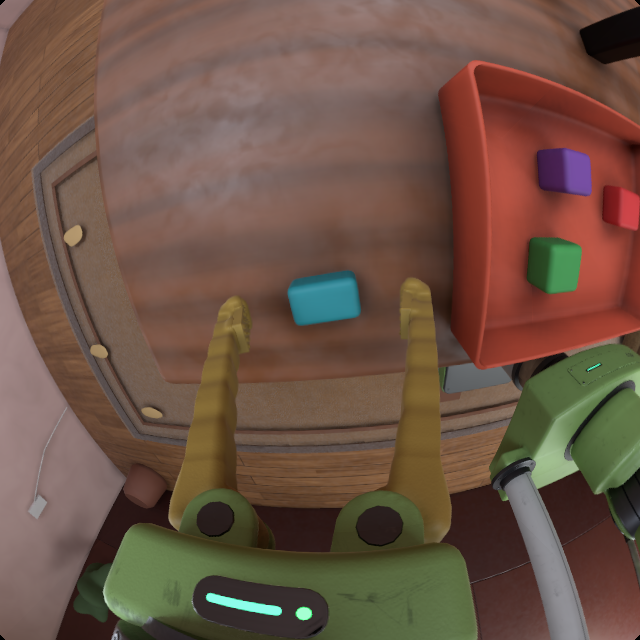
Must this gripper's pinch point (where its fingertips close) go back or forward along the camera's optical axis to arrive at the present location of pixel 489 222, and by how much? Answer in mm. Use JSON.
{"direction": "back", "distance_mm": 51}

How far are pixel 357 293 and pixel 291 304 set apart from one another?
0.045m

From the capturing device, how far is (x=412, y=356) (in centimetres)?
9.6

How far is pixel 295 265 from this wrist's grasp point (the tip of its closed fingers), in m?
0.043

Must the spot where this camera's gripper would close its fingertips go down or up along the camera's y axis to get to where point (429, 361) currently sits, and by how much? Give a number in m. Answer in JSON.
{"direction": "down", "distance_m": 0.026}

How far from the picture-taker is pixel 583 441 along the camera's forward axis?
0.883 feet

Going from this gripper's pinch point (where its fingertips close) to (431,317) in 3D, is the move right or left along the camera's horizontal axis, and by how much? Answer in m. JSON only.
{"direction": "right", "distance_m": 0.051}

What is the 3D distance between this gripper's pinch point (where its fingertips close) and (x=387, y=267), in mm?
59

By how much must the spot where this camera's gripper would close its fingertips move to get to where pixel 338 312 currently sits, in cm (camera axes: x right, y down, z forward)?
(1.0, 0.6, 1.0)

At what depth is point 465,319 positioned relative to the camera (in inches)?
6.84

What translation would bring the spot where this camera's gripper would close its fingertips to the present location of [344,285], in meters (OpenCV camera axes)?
(0.014, -0.012, 0.002)

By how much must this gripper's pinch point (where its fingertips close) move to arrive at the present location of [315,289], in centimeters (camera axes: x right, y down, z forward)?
(-0.5, -0.9, 0.4)

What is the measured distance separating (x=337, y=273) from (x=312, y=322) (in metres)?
0.039

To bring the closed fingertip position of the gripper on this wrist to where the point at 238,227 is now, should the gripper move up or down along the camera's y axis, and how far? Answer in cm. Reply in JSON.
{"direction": "up", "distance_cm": 5.7}

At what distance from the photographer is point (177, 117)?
14.6cm

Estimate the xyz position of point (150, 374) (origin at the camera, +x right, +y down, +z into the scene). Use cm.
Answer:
(-93.0, 29.9, 126.3)

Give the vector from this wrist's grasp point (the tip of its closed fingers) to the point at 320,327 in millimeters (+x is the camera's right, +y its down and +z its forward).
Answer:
(-2, 17, 45)

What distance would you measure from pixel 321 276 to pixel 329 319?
0.031m

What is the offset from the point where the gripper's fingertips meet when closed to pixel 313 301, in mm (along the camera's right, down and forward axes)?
(-7, -2, 8)

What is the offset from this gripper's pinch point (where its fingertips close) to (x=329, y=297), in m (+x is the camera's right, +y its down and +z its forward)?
(0.004, -0.004, 0.006)
